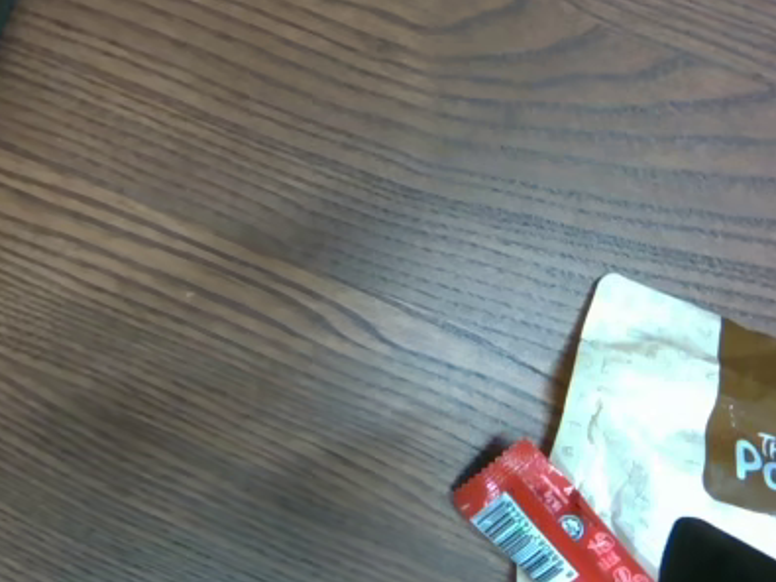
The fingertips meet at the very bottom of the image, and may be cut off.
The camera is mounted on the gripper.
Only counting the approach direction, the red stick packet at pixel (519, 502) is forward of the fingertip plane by 3.5 inches.
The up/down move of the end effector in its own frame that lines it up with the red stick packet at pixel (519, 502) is 2.7 inches down.
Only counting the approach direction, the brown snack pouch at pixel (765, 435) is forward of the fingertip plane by 3.7 inches.
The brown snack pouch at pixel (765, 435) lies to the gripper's right.
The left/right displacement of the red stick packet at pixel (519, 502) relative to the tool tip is 2.6 inches right.
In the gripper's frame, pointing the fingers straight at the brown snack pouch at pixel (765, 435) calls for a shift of 5.6 inches right and 1.8 inches down.
